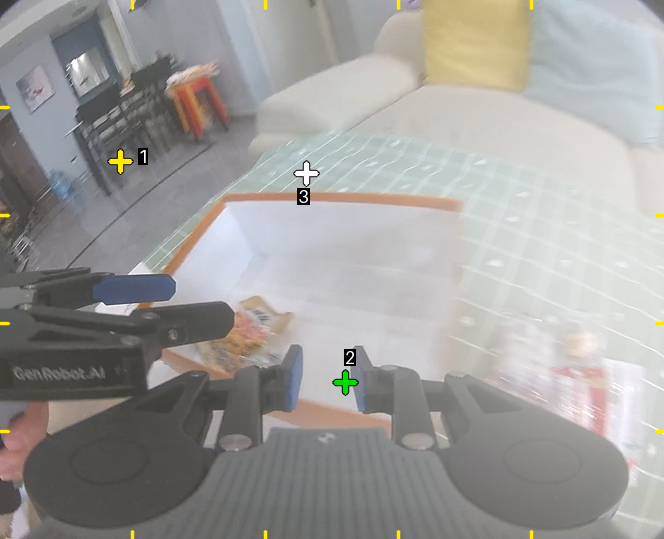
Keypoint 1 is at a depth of 108.4 in.
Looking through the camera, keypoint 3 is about 23.7 in away.
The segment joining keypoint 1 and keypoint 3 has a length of 131.1 in.
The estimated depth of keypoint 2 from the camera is 12.3 in.
